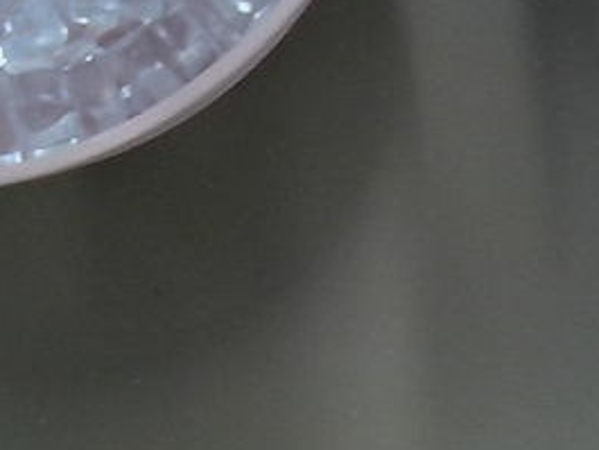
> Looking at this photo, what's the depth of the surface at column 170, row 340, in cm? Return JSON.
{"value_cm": 30.0}
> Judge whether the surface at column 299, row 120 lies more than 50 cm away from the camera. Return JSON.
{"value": false}
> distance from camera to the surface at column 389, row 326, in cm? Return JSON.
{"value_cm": 29.6}
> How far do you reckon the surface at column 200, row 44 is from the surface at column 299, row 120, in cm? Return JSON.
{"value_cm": 7.4}
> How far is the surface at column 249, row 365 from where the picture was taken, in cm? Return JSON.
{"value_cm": 29.8}
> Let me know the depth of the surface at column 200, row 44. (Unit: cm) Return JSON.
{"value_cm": 23.2}
